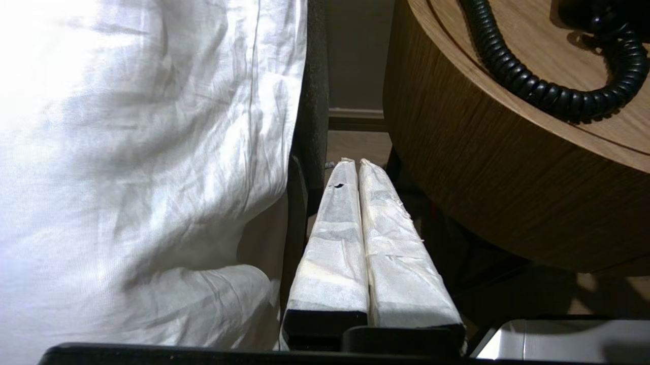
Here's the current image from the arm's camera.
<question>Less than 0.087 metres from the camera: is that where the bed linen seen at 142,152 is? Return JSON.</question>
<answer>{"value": false}</answer>
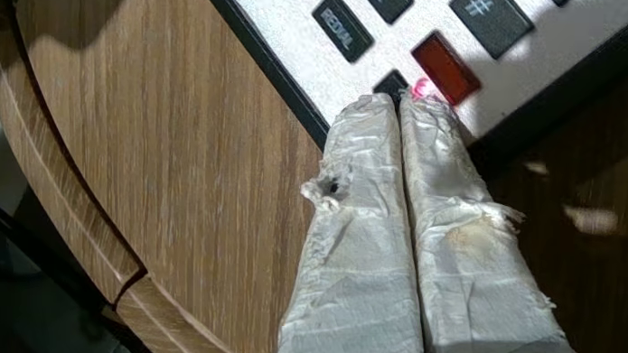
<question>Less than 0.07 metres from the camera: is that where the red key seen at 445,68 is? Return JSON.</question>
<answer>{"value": false}</answer>
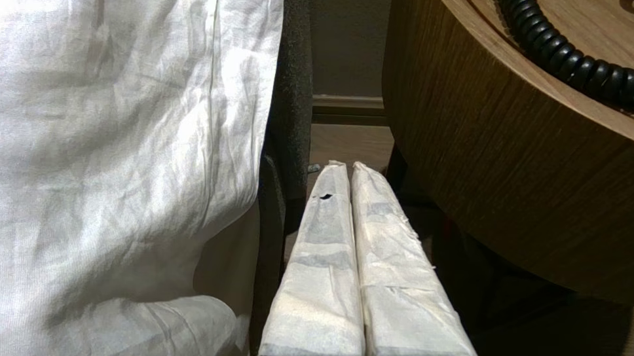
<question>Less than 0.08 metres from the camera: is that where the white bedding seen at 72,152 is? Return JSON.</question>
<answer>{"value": false}</answer>
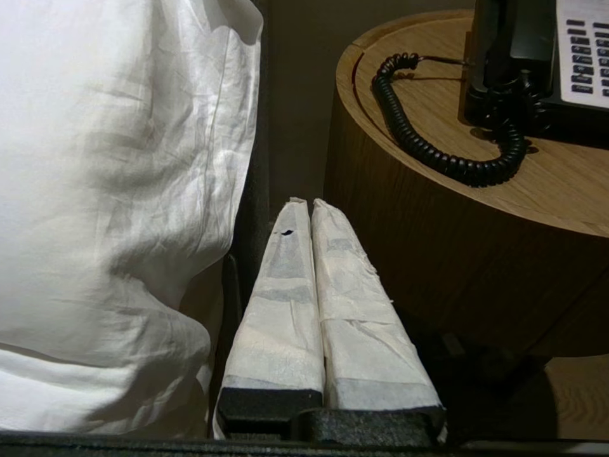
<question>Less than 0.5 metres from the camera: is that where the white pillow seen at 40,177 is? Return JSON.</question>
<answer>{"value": true}</answer>
